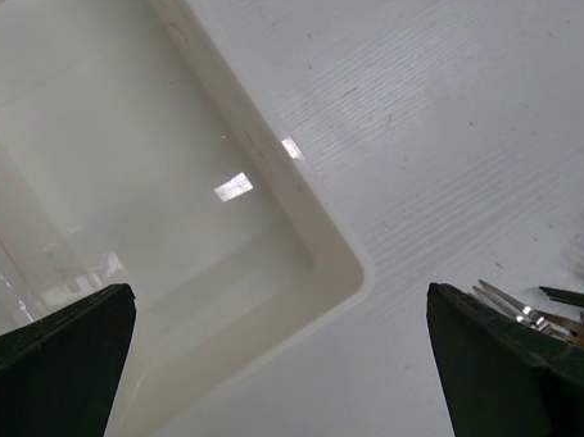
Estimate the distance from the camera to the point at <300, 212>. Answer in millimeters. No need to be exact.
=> 268
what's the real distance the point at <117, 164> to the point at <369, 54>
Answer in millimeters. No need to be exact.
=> 171
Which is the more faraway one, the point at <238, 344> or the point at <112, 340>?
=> point at <238, 344>
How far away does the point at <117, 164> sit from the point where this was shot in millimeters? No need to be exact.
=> 306
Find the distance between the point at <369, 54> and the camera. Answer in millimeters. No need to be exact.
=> 323
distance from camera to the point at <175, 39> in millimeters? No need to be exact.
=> 310
